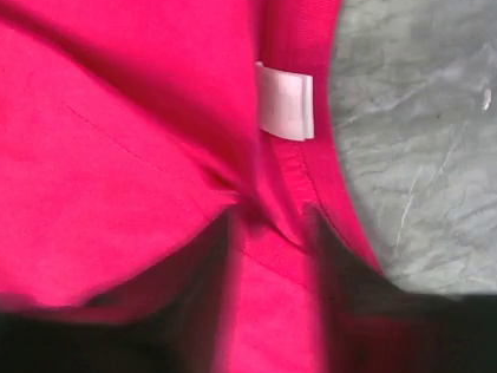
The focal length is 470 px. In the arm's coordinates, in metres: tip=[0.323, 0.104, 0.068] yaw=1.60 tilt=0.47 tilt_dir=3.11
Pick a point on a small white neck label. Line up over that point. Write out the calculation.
Small white neck label: pixel (285, 93)
Going straight down, the gripper lands at: (272, 154)
Offset right in the picture ≈ 0.005 m
Offset up in the picture ≈ 0.030 m
Picture right, in the arm's axes = (cos(yaw), sin(yaw)) = (cos(1.60), sin(1.60)) = (-0.029, 1.000)
Picture up, in the arm's axes = (-sin(yaw), cos(yaw)) = (-1.000, -0.029)
Move = offset right * picture right + offset up * picture up = 0.005 * (-0.029, 1.000) + 0.030 * (-1.000, -0.029) = (-0.030, 0.004) m
Target = tip + move = (0.323, 0.104) + (-0.030, 0.004) = (0.293, 0.108) m
Distance to move = sqrt((-0.030)^2 + 0.004^2) = 0.030 m
Lined up before the move (within 0.02 m)? 0.030 >= 0.02, so no
